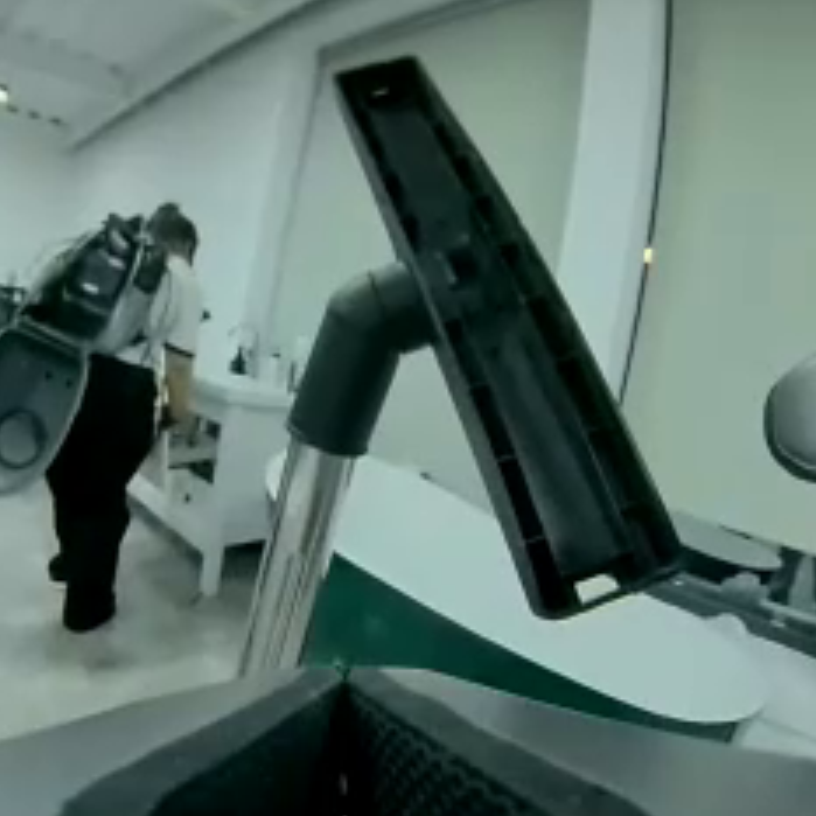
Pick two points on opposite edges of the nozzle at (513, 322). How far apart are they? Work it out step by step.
Actual span ~ 4.7 cm
Edges: (436, 352), (564, 303)
Span in pixels = sqrt((564 - 436)**2 + (352 - 303)**2) = 137 px
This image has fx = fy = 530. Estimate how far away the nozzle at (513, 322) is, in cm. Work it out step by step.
Distance = focal length * actual span / span in pixels = 530 * 4.7 / 137 = 18.2 cm
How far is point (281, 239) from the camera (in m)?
2.681
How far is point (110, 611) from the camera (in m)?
1.593
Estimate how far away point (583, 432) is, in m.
0.155
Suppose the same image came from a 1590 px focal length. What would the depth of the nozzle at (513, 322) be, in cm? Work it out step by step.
Distance = focal length * actual span / span in pixels = 1590 * 4.7 / 137 = 54.5 cm
